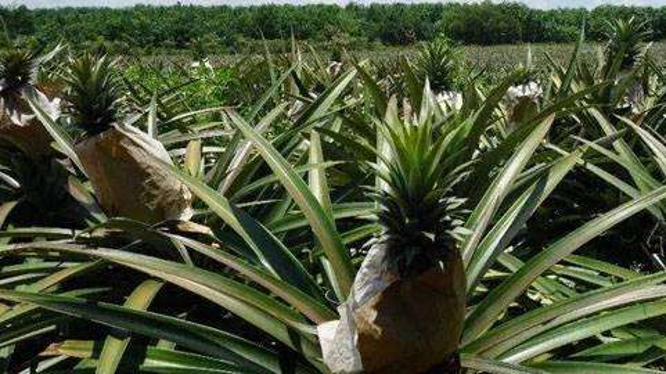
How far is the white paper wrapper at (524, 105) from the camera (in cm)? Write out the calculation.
Edge pixels: (519, 84), (519, 126)
Physical size ≈ 16.1 cm
Size in pixels = 126 − 84 = 42 px
Focal length ≈ 750 px
Distance = focal length × physical size / size in pixels = 750 × 16.1 / 42 = 287.5 cm
